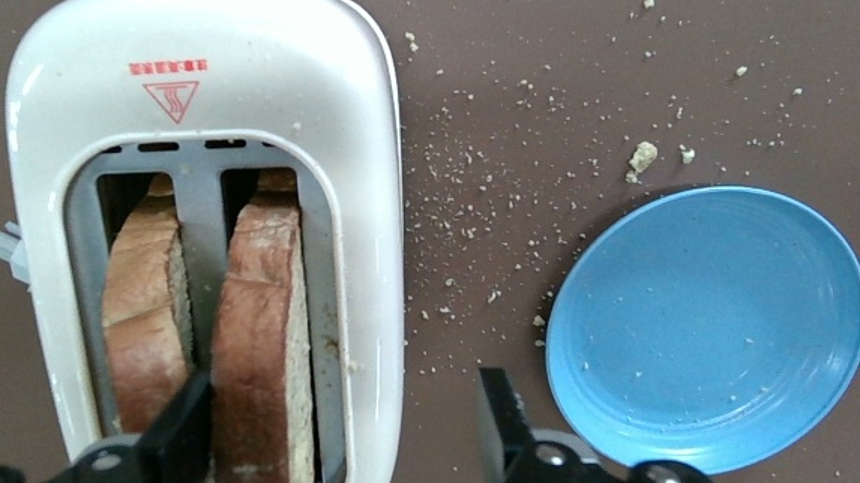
Operator: is the gripper right of the plate seen at [704, 329]
Robot: No.
Operator: Teleop check — nudging the hand 0.3 m forward, would it still be short of the plate seen at [704, 329]?
Robot: No.
